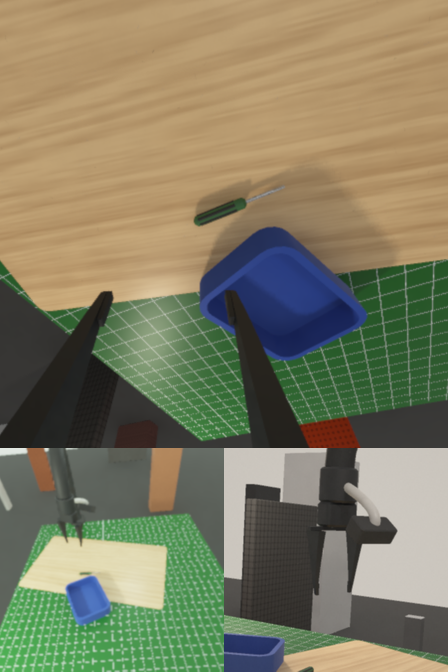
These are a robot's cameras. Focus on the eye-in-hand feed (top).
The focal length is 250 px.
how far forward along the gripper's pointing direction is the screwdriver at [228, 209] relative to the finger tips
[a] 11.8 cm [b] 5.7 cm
[a]

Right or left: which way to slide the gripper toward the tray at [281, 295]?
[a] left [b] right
[b]

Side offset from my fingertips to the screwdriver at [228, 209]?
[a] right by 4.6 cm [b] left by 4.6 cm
[a]

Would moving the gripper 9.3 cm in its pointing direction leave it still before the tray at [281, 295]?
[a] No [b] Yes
[b]

